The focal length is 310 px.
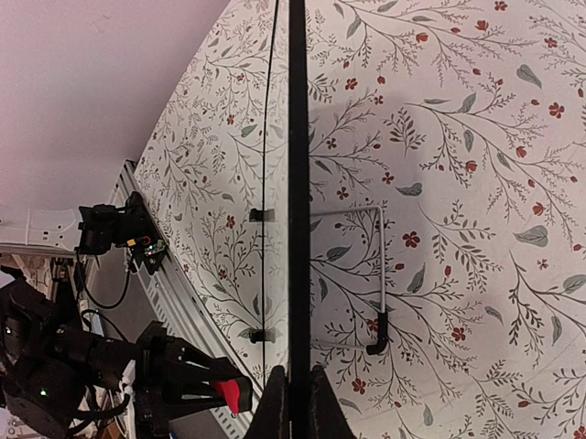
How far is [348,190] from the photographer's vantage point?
339 mm

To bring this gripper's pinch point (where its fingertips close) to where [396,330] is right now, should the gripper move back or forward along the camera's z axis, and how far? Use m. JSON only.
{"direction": "forward", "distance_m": 0.195}

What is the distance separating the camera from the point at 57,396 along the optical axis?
186mm

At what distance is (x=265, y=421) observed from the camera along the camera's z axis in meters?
0.062

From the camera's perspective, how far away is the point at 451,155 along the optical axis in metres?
0.275

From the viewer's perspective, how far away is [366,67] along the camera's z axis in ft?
1.116

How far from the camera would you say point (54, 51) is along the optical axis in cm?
42.9

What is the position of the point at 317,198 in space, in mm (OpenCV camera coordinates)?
(26, -22, 362)

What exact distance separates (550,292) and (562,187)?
0.311 feet

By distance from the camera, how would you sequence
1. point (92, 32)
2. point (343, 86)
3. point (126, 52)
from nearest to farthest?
point (343, 86)
point (92, 32)
point (126, 52)

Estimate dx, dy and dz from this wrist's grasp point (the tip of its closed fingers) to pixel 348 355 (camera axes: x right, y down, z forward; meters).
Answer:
(0.057, 0.098, 0.222)

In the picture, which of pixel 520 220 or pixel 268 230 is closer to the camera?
pixel 520 220

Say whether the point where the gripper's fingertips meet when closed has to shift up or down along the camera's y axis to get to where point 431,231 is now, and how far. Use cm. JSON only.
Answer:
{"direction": "up", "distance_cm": 3.9}

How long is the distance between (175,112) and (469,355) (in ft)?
2.068

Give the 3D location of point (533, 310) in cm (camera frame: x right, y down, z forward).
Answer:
(21.3, 8.3, 21.4)

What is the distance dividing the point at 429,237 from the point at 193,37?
627mm

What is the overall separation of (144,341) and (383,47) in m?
0.410

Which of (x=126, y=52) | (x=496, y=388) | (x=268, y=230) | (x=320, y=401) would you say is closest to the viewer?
(x=320, y=401)

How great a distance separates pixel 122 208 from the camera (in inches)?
21.52

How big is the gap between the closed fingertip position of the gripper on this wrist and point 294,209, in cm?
5.6

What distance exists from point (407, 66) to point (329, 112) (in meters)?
0.111

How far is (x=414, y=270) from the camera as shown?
0.287 meters

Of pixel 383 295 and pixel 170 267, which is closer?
pixel 383 295

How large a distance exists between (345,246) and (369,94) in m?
0.176

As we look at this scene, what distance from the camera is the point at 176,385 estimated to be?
0.266 metres

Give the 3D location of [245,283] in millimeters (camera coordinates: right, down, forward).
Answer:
(-66, 88, 412)
